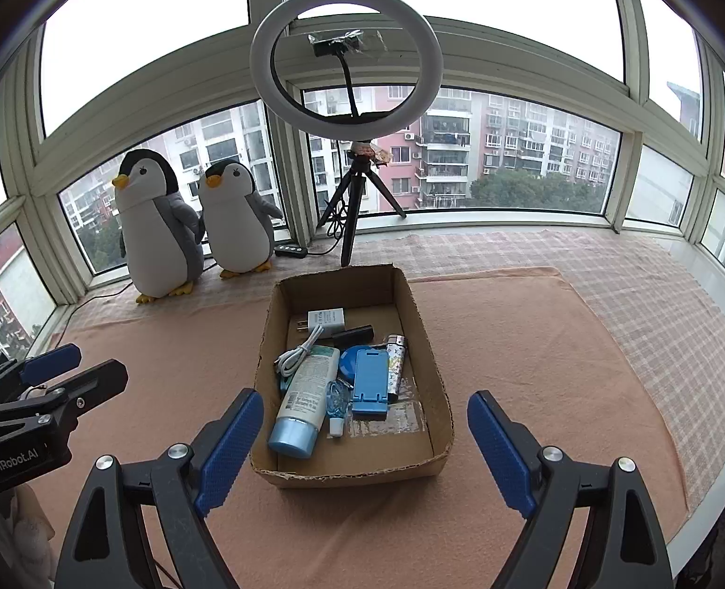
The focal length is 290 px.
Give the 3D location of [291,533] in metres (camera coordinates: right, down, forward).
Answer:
(-0.069, 0.230, 0.202)

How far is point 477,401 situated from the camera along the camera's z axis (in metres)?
0.100

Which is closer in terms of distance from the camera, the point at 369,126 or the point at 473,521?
the point at 473,521

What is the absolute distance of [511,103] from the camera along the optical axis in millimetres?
488

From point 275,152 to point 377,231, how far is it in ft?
0.972

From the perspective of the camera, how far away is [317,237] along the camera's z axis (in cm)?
62.4

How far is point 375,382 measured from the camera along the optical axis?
1.068 ft

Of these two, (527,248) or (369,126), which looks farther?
(527,248)

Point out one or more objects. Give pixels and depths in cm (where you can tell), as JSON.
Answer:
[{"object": "white charger", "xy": [327, 320], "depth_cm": 39.4}, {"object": "small blue bottle", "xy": [337, 403], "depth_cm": 29.7}, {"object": "white cable", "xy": [300, 352]}, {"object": "black stick", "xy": [356, 335], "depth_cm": 38.3}, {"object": "blue phone stand", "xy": [370, 382], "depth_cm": 32.6}, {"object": "patterned lighter", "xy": [395, 361], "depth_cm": 35.0}]

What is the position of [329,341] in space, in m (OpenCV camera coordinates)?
(-0.046, 0.065, 0.399)

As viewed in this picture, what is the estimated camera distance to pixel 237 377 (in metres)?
0.337

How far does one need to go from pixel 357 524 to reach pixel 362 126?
0.498 m

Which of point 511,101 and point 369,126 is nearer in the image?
point 369,126

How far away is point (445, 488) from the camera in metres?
0.234

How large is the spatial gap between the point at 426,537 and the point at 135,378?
0.439 meters

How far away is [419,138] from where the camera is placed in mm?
538

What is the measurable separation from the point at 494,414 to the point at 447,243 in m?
0.559

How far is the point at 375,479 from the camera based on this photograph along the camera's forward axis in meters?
0.217
